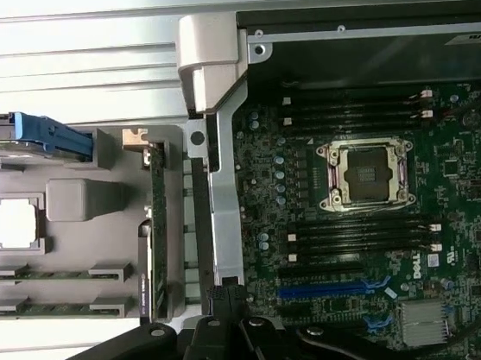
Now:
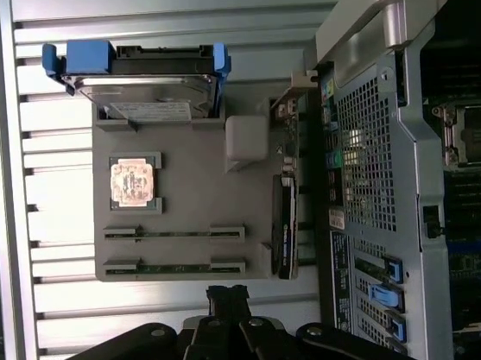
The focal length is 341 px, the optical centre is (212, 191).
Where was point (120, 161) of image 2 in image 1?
[3, 201]
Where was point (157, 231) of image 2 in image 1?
[43, 271]
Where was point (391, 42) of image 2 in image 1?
[197, 108]
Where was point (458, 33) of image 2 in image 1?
[333, 75]
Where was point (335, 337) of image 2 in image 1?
on the gripper
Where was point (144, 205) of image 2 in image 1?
[27, 245]
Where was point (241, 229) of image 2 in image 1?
[120, 271]
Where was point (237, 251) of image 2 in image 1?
[122, 291]
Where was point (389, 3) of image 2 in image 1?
[193, 69]
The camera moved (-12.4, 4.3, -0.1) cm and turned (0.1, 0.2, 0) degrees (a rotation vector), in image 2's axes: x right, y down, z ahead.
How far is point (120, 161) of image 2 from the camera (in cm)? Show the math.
Same point in image 1: (3, 201)
Lens distortion: small
Corrected for the turn = (3, 201) rotated by (-0.1, -0.2, 0) degrees = (1, 202)
Shift in x = 1 - 120 = -119 px
Pixels from centre = 1 - 212 = -211 px
Depth = (focal length * move right - pixels from centre * move ahead) / shift = (341 * (-12.4) - (-211) * (-0.1)) / (-119) = (-4228.4 - 21.1) / (-119) = -4249.5 / (-119) = 35.7 cm
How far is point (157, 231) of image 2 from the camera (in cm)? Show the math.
Same point in image 1: (43, 271)
Lens distortion: small
Corrected for the turn = (43, 271) rotated by (-0.1, -0.2, 0) degrees = (41, 272)
Shift in x = 41 - 157 = -116 px
Pixels from centre = 41 - 212 = -171 px
Depth = (focal length * move right - pixels from centre * move ahead) / shift = (341 * (-12.4) - (-171) * (-0.1)) / (-116) = (-4228.4 - 17.1) / (-116) = -4245.5 / (-116) = 36.6 cm
